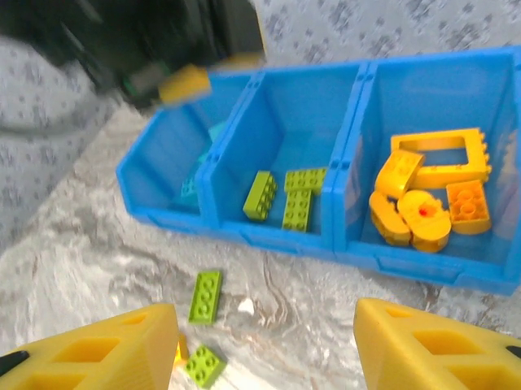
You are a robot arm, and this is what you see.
Viewed upside down, would the long lime green brick at (207, 290) look higher in the photo than the small square lime green brick at (257, 205)?
(1) no
(2) yes
2

Measuring in pixels up from the bottom edge of the photo, is the long lime green brick at (207, 290) at a lesser height than the small square lime green brick at (257, 205)?
(1) yes
(2) no
1

